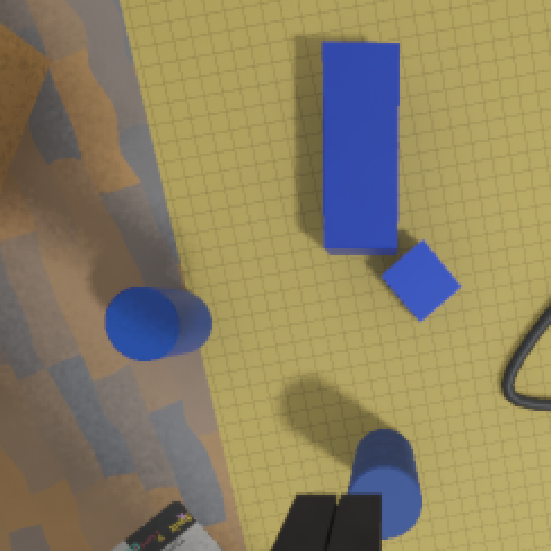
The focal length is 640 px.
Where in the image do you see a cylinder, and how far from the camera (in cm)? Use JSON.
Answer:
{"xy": [389, 479], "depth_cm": 23.1}

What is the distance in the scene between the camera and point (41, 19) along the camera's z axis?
347mm

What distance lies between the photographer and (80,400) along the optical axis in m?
0.336

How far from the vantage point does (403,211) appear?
1.030 feet

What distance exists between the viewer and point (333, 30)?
0.324 meters

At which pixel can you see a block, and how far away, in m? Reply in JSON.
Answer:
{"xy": [421, 281], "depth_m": 0.291}

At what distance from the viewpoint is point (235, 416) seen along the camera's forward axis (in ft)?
1.057

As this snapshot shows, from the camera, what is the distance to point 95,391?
33.5 cm

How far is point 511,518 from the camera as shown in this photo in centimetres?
29.6
